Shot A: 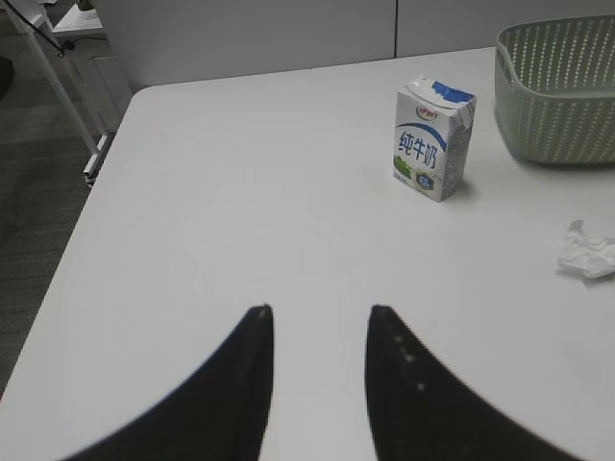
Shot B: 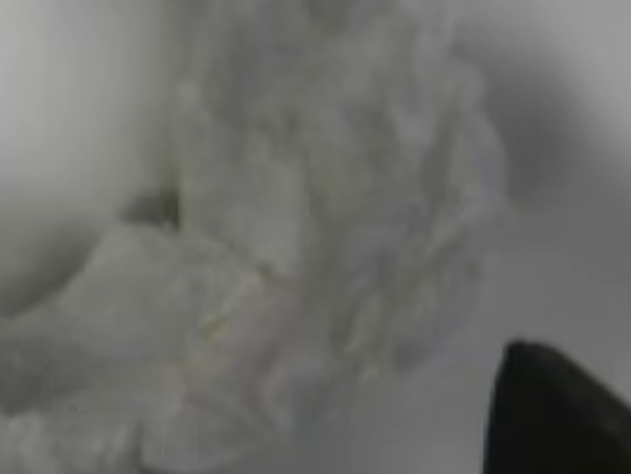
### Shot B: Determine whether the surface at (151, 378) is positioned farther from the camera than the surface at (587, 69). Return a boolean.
false

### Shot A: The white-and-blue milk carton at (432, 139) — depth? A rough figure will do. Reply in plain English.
The distance from the camera to the white-and-blue milk carton at (432, 139) is 42 cm.

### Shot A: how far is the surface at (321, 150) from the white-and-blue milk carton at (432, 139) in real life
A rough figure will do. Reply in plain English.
The straight-line distance between the white-and-blue milk carton at (432, 139) and the surface at (321, 150) is 16 cm.

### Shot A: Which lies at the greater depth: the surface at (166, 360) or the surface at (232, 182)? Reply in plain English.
Of the surface at (166, 360) and the surface at (232, 182), the one with the larger depth is the surface at (232, 182).

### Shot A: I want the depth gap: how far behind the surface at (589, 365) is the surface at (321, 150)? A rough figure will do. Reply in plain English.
Behind the surface at (589, 365), at a greater camera distance, sits the surface at (321, 150), by 21 cm.

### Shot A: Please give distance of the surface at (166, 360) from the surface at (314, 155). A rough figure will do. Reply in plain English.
The actual distance between the surface at (166, 360) and the surface at (314, 155) is close to 28 cm.

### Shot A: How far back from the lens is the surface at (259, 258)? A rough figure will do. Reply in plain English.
The depth of the surface at (259, 258) is 44 cm.

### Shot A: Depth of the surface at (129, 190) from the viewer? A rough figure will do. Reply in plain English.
The z-distance from the camera to the surface at (129, 190) is 52 cm.

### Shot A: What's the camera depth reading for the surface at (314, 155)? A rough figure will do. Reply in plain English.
The distance between the lens and the surface at (314, 155) is 55 cm.

